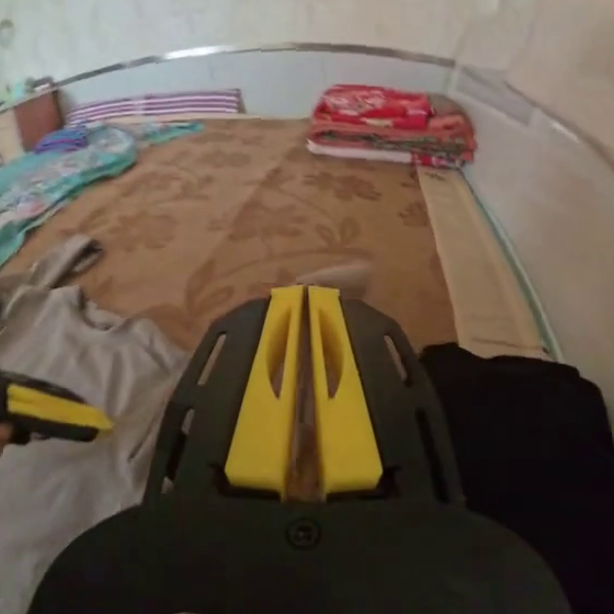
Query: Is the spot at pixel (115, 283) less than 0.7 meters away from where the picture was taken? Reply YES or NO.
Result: YES
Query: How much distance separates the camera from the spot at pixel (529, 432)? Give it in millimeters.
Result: roughly 237 millimeters
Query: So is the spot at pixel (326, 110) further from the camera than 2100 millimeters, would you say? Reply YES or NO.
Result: NO
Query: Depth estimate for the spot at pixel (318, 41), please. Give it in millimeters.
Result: roughly 1160 millimeters
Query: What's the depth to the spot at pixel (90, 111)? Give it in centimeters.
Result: roughly 151.2 centimeters
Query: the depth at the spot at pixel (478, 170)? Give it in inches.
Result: roughly 32.4 inches
